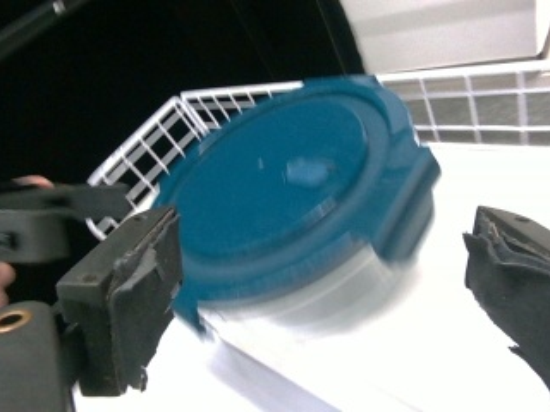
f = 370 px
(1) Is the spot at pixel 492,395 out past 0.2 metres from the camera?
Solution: Yes
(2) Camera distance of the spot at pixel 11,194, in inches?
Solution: Roughly 10 inches
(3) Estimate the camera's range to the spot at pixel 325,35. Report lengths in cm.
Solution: Roughly 123 centimetres
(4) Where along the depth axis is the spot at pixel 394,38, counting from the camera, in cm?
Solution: Roughly 154 centimetres
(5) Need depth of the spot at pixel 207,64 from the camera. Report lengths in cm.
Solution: Roughly 112 centimetres
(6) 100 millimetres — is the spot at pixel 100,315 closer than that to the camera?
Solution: Yes
